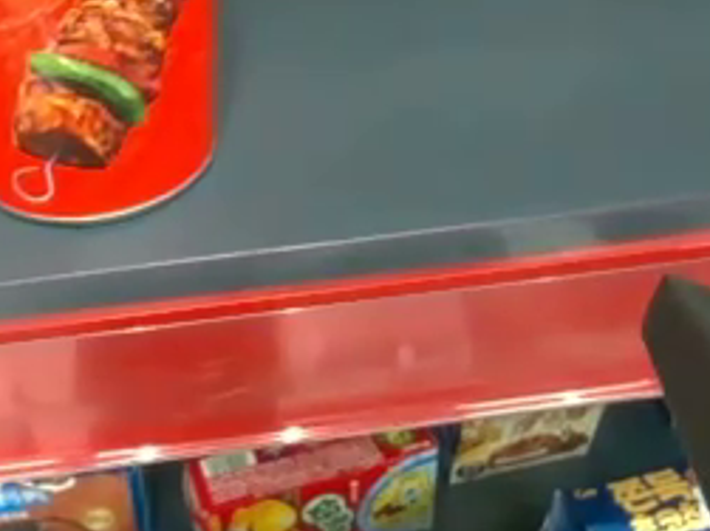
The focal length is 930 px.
<question>Estimate how far from the lens the spot at (x=151, y=235) is.
A) 42.0 cm
B) 21.2 cm
C) 83.0 cm</question>
<answer>B</answer>
<question>Compared with the spot at (x=4, y=131), is the spot at (x=516, y=153) closer to the camera?
A) Yes
B) No</question>
<answer>B</answer>
<question>How much distance separates the camera from the spot at (x=168, y=385)?
A) 35.9 cm
B) 20.6 cm</question>
<answer>B</answer>
<question>I want to know how far the spot at (x=239, y=312) is from the camera.
A) 13.0 cm
B) 20.4 cm
C) 32.0 cm
D) 8.3 cm</question>
<answer>B</answer>
<question>Work out how far the spot at (x=369, y=320) is from the camera's viewpoint.
A) 33.3 cm
B) 21.1 cm</question>
<answer>B</answer>
